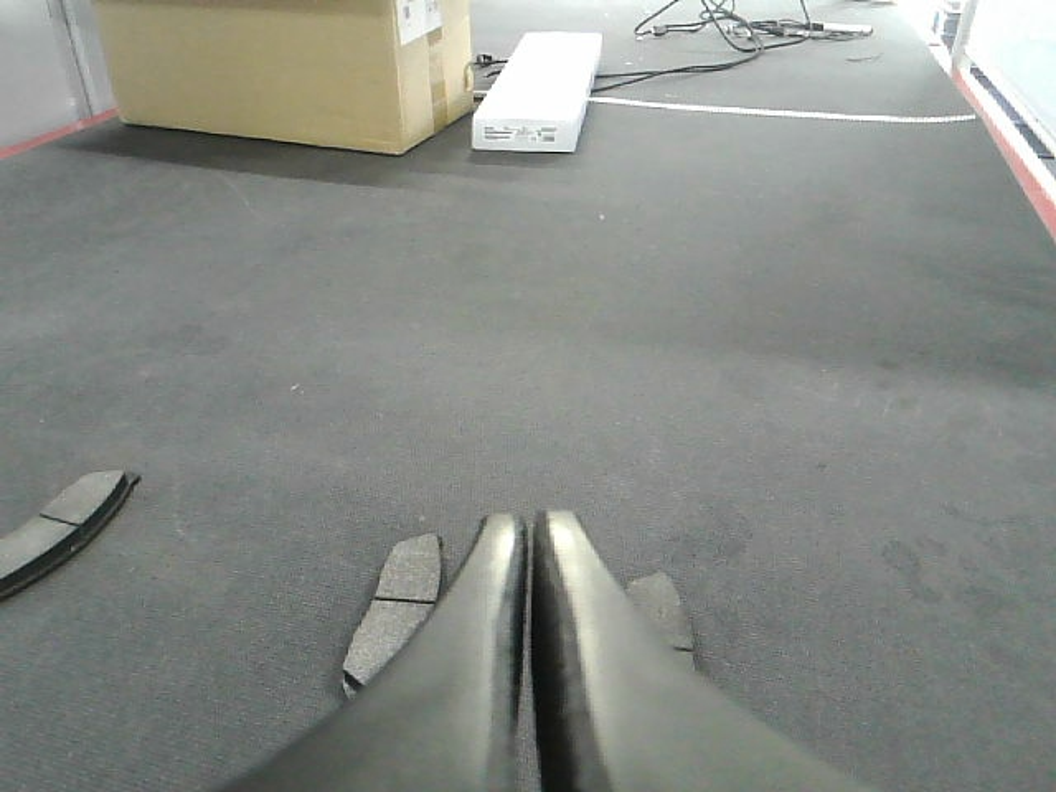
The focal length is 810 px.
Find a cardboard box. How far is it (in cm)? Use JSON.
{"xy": [372, 75], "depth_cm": 103.3}
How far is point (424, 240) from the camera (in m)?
0.847
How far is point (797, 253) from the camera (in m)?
0.813
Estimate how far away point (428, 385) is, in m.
0.612
